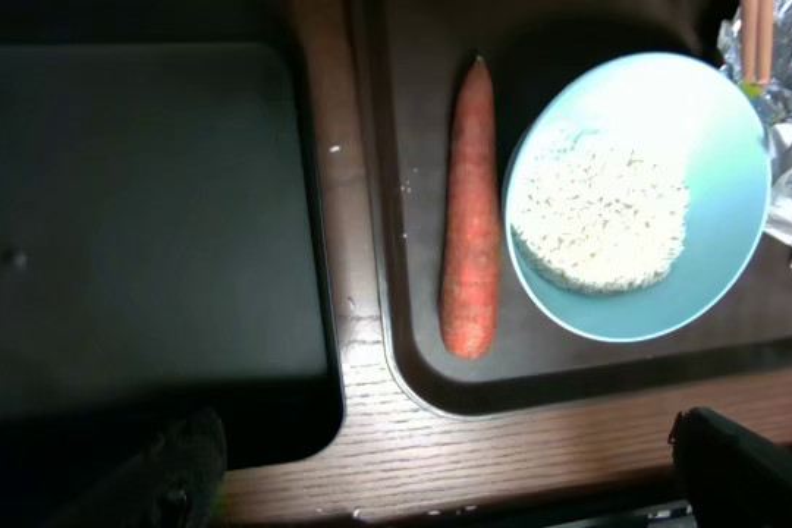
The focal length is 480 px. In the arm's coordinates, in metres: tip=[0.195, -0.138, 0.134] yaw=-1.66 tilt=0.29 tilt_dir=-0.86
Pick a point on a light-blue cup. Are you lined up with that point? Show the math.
Light-blue cup: at (654, 100)
Going straight down, the gripper lands at: (388, 268)
Offset right in the picture ≈ 0.117 m
Offset up in the picture ≈ 0.076 m
Picture right, in the arm's axes = (cos(yaw), sin(yaw)) = (cos(-1.66), sin(-1.66)) = (-0.089, -0.996)
Picture up, in the arm's axes = (-sin(yaw), cos(yaw)) = (0.996, -0.089)
Move = offset right × picture right + offset up × picture up = 0.117 × (-0.089, -0.996) + 0.076 × (0.996, -0.089) = (0.065, -0.123) m
Target = tip + move = (0.195, -0.138) + (0.065, -0.123) = (0.260, -0.261) m
Distance to move = √(0.065² + (-0.123)²) = 0.139 m
Lined up (within 0.02 m)? 0.139 ≥ 0.02, so no
